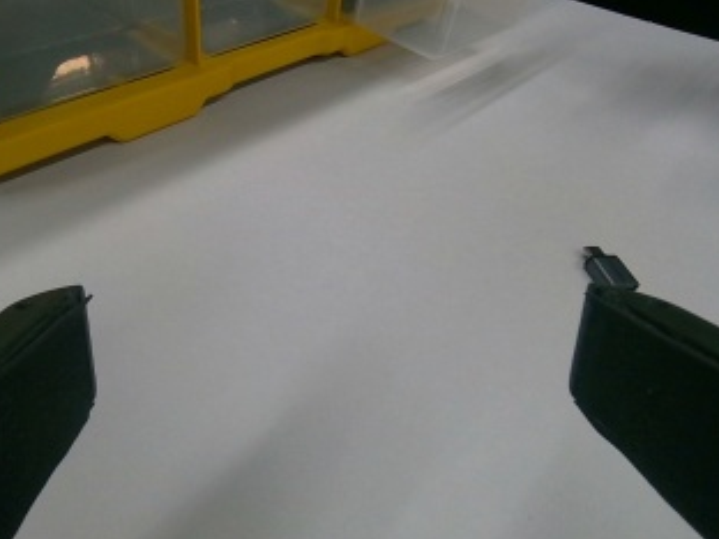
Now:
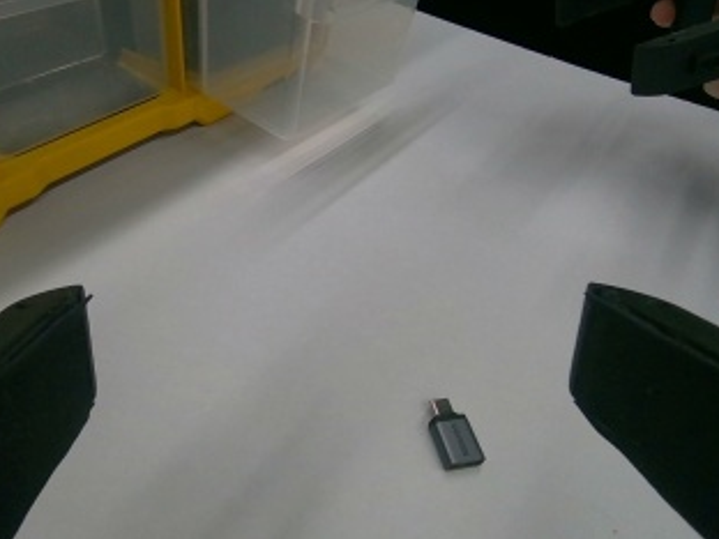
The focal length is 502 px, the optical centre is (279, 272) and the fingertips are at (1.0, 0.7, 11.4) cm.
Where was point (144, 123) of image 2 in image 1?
[307, 43]
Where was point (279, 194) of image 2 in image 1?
[420, 109]
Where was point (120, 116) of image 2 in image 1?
[290, 35]
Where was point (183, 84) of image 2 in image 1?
[337, 15]
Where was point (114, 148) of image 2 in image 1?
[283, 62]
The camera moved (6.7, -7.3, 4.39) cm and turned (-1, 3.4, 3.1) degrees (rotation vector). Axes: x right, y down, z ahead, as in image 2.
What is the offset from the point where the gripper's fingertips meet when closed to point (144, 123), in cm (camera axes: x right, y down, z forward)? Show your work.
Match in image 1: (307, 43)
Lens distortion: small
With the camera's turn undone = (307, 43) rotated by (1, -3.4, -3.1) degrees = (265, 32)
Disparity in x = 265 - 144 = 121 px
Pixels from centre = 265 - 279 = -14 px
Depth = (focal length * move right - pixels from centre * move ahead) / disparity = (502 * 6.7 - (-14) * 4.39) / 121 = (3363.4 - (-61.46)) / 121 = 3424.86 / 121 = 28.3 cm
Right of the camera = (x - centre x) * depth / focal length = (144 - 279) * 28.3 / 502 = -7.6 cm
Down from the camera = (y - centre y) * depth / focal length = (123 - 272) * 28.3 / 502 = -8.4 cm
From the fingertips = (right, down, depth) - fingertips = (-7.6, -8.4, 28.3) - (1.0, 0.7, 11.4) = (-8.6, -9.1, 16.9) cm
If I closed now, would that point be between the fingertips? no
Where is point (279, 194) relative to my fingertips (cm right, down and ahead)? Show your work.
Match in image 1: (420, 109)
Lens distortion: small
With the camera's turn undone = (420, 109) rotated by (1, -3.4, -3.1) degrees = (380, 95)
Disparity in x = 380 - 279 = 101 px
Pixels from centre = 380 - 279 = 101 px
Depth = (focal length * move right - pixels from centre * move ahead) / disparity = (502 * 6.7 - 101 * 4.39) / 101 = (3363.4 - 443.39) / 101 = 2920.01 / 101 = 28.9 cm
Right of the camera = (x - centre x) * depth / focal length = (279 - 279) * 28.9 / 502 = 0.0 cm
Down from the camera = (y - centre y) * depth / focal length = (194 - 272) * 28.9 / 502 = -4.5 cm
From the fingertips = (right, down, depth) - fingertips = (0.0, -4.5, 28.9) - (1.0, 0.7, 11.4) = (-1.0, -5.2, 17.5) cm
If I closed now, would that point be between the fingertips? no
